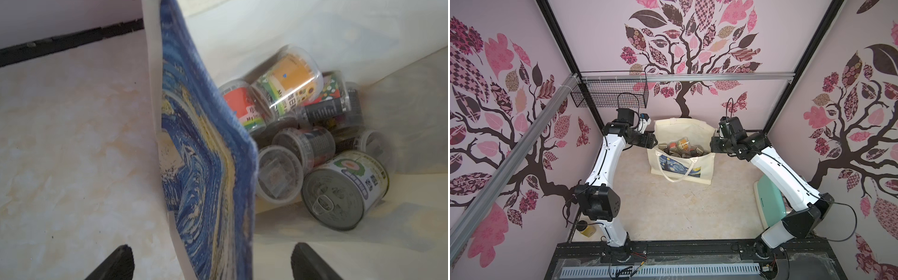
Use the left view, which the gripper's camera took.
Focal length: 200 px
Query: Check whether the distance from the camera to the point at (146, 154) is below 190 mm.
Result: No.
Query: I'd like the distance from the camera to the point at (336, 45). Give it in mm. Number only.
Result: 244
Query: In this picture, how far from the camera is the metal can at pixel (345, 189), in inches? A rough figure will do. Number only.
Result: 10
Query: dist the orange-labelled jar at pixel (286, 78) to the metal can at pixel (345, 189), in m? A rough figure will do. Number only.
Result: 0.14
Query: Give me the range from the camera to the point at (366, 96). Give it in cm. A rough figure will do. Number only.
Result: 33
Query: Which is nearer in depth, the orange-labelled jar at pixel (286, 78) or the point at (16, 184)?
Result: orange-labelled jar at pixel (286, 78)
